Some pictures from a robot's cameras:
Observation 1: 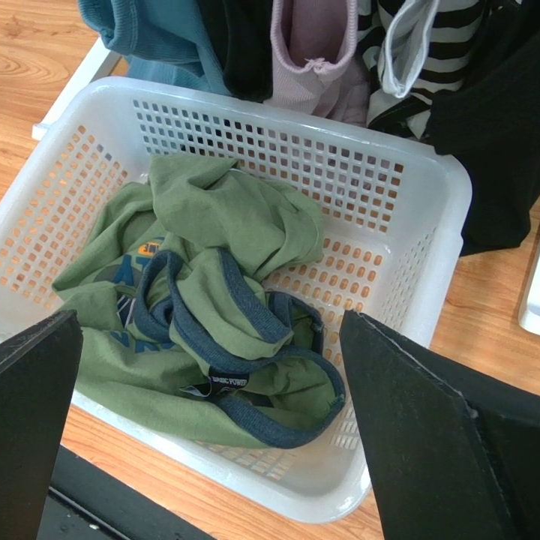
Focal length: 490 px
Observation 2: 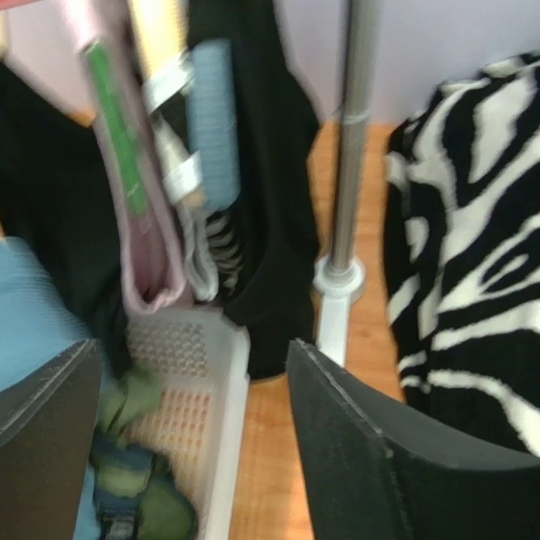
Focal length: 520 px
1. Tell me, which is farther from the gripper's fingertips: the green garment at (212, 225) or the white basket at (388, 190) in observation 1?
the white basket
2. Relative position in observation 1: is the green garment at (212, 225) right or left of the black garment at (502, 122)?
left
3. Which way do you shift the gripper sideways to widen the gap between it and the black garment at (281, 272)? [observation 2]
left
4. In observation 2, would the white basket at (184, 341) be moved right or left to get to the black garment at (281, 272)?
right
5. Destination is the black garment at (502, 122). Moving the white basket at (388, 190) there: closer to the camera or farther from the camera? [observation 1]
closer
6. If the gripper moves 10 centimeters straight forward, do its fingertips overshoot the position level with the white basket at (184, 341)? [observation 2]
no
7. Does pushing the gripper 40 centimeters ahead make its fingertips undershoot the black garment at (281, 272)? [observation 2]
no
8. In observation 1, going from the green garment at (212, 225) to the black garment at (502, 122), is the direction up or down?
up
